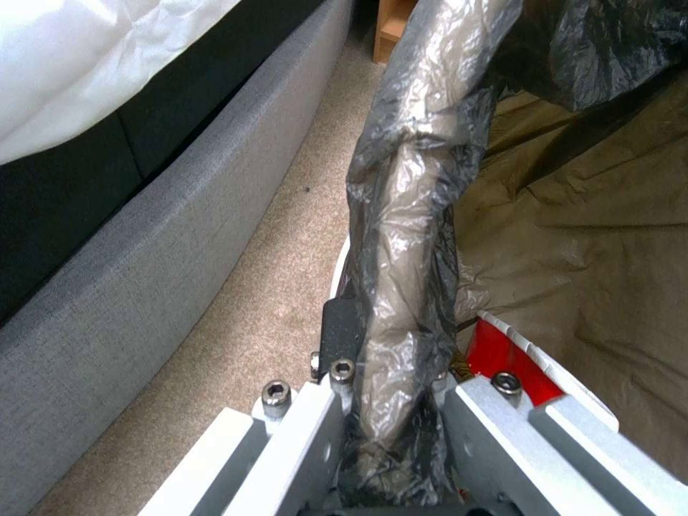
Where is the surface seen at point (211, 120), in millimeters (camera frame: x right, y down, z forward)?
(-177, -142, 464)

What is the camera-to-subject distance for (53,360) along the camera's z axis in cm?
32.1

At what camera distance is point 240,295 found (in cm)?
53.4

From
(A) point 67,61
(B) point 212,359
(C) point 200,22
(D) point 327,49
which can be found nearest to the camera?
(A) point 67,61

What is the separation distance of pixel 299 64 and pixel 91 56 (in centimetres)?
39.5

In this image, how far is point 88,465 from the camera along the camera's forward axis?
0.402 m

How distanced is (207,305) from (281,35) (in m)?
0.341

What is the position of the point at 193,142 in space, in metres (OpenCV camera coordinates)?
(-0.187, -0.111, 0.434)

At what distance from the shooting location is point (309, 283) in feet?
1.844

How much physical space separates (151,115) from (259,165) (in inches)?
7.39

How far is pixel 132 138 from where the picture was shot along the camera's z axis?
13.76 inches

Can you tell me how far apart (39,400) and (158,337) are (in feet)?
0.405

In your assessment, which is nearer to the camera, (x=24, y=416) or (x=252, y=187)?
(x=24, y=416)

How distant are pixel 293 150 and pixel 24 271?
452 millimetres

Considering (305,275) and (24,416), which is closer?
(24,416)

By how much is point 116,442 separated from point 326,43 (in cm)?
62.7

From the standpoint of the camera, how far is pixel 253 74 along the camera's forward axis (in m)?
0.525

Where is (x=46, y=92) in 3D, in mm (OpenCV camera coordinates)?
(-181, -78, 210)

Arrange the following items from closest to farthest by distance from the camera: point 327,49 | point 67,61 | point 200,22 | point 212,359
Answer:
point 67,61 → point 200,22 → point 212,359 → point 327,49

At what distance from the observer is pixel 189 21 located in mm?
304

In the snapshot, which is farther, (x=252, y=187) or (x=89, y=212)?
(x=252, y=187)

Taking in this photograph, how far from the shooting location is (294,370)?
49.0 cm

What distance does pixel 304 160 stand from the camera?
2.302 feet
